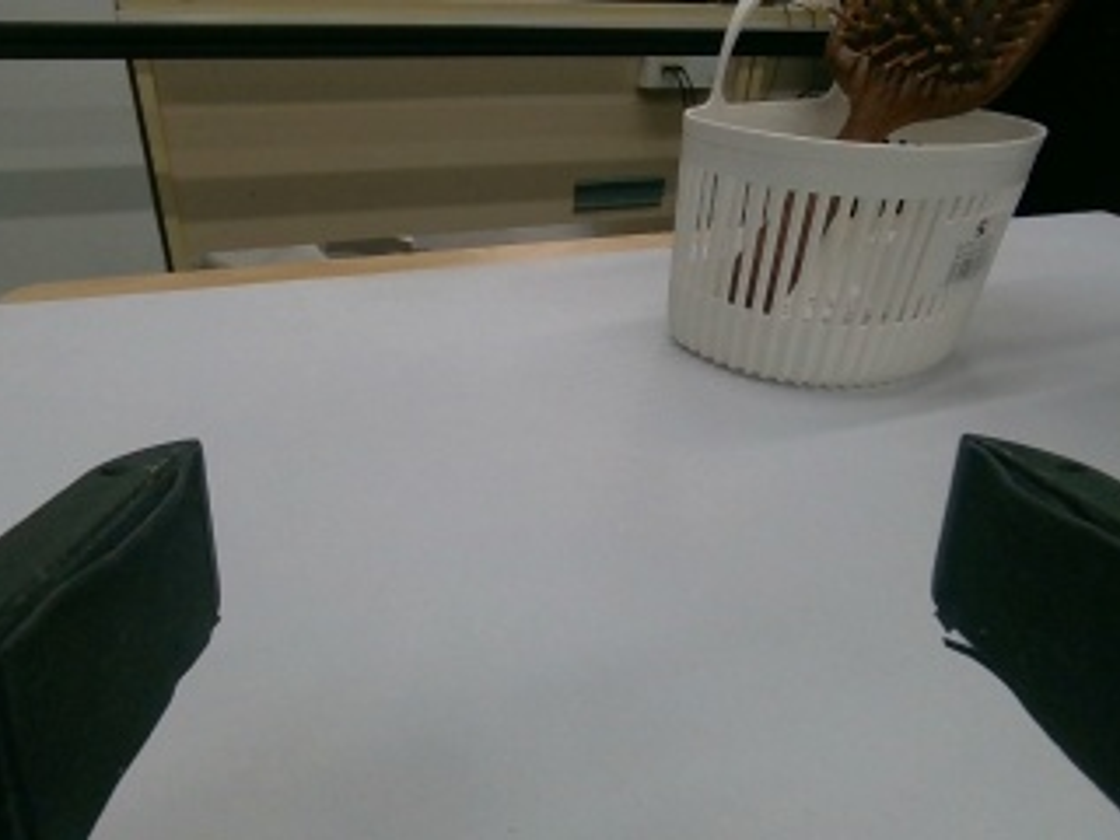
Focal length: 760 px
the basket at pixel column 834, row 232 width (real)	130 millimeters
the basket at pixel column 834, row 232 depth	290 millimeters
